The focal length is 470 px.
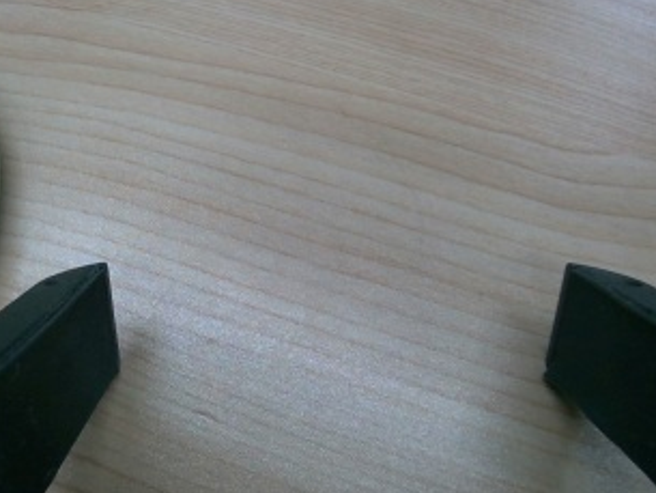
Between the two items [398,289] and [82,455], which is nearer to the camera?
[82,455]

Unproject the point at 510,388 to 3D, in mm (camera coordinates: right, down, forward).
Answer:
(37, 29, 97)

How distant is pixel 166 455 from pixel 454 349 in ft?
0.203

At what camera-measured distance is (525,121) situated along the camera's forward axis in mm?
132

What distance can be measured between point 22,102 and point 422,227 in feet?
0.374

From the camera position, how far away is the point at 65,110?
12.4cm

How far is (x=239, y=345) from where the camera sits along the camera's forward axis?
0.098m

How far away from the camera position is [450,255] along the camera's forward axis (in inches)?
4.36

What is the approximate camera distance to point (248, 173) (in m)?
0.118

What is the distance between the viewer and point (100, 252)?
0.105m

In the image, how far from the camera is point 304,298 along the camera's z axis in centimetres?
10.4

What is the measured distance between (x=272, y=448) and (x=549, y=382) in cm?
5.8

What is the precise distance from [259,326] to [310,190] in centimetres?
3.7

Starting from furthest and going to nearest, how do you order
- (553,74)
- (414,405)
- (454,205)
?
(553,74) → (454,205) → (414,405)

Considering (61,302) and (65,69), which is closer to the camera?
(61,302)

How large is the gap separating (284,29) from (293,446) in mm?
119

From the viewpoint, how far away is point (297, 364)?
97 mm

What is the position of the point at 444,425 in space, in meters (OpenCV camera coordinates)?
(0.023, 0.035, 0.093)

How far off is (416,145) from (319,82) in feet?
0.110

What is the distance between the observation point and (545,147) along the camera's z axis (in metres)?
0.128

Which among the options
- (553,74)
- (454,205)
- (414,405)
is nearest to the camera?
(414,405)

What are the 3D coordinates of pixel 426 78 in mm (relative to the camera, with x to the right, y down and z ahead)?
(28, -48, 137)

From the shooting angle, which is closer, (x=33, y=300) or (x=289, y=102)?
(x=33, y=300)
